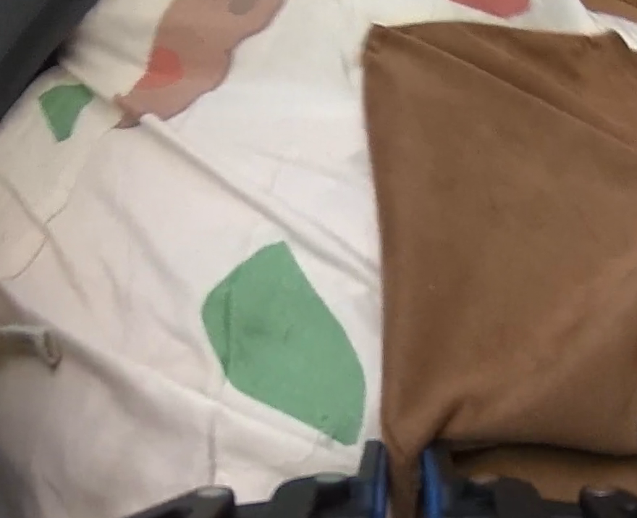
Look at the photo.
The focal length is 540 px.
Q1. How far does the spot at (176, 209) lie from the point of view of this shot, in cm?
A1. Around 22.7cm.

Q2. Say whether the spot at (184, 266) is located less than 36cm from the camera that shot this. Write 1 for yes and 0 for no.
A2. 1

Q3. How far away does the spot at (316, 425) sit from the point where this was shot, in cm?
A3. Looks like 16.5cm.

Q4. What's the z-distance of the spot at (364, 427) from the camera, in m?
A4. 0.163m or so.

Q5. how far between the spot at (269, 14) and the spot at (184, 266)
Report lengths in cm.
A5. roughly 17.5cm

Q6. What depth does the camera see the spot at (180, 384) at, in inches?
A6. 6.8in from the camera.

